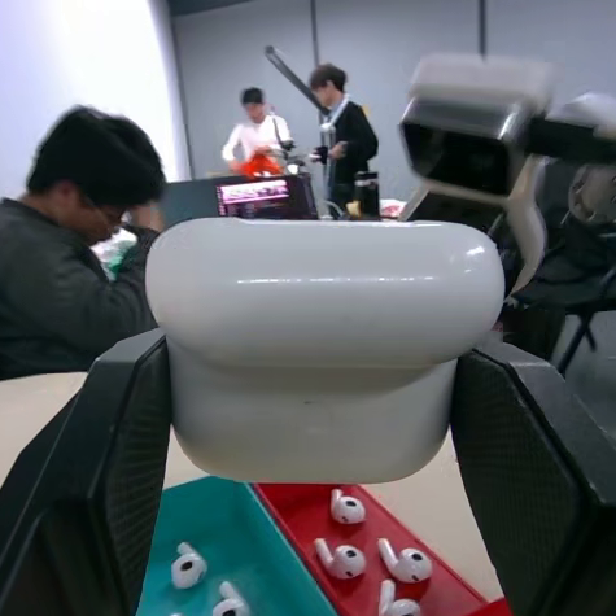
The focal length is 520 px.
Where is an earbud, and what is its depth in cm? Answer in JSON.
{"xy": [411, 567], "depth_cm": 28.6}
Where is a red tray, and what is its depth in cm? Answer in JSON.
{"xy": [451, 593], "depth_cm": 28.1}
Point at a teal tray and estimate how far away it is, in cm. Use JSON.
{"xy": [258, 554], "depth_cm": 31.3}
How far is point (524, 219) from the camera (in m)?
0.205
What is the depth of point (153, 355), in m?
0.086
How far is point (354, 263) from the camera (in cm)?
7.9
